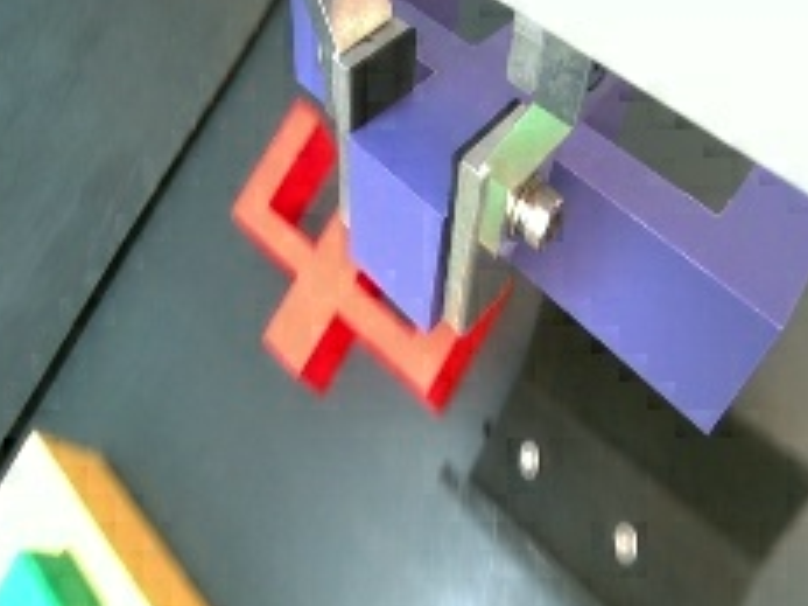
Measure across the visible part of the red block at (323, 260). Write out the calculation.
Real size ≈ 15.9 cm
Opposite edges: (245, 185), (452, 384)
Apparent size = √((452 − 245)² + (384 − 185)²) = 287 px
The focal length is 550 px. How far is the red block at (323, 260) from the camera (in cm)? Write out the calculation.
Depth = focal length × real size / apparent size = 550 × 15.9 / 287 = 30.5 cm
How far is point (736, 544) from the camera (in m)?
0.234
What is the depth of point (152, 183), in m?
0.391
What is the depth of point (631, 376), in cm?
24.1
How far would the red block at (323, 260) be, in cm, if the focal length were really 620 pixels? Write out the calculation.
Depth = focal length × real size / apparent size = 620 × 15.9 / 287 = 34.3 cm
